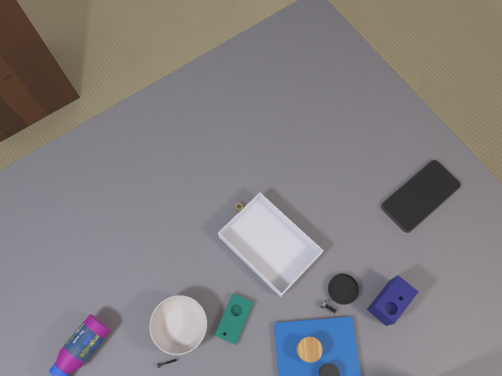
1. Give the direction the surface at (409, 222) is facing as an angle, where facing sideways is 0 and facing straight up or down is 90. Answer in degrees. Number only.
90
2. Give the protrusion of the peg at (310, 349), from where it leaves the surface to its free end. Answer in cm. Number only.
2.6
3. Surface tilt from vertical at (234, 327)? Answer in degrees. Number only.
90
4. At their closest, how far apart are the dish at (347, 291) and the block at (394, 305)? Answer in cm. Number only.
2.5
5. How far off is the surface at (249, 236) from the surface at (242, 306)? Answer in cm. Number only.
12.5
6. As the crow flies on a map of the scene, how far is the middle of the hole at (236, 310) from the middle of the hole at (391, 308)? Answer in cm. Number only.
24.8
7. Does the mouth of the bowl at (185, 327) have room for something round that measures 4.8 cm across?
yes
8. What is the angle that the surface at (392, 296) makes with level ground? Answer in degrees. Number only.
0
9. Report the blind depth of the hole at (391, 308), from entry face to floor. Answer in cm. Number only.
1.2
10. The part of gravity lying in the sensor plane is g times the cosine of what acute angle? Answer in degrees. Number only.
70
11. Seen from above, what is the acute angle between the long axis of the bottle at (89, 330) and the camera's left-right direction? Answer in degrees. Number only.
53
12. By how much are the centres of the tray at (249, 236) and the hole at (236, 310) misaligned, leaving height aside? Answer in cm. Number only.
12.7
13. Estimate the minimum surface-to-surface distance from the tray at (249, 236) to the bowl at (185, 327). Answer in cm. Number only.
10.6
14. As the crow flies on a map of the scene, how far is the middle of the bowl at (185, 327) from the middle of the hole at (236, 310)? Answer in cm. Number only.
9.5
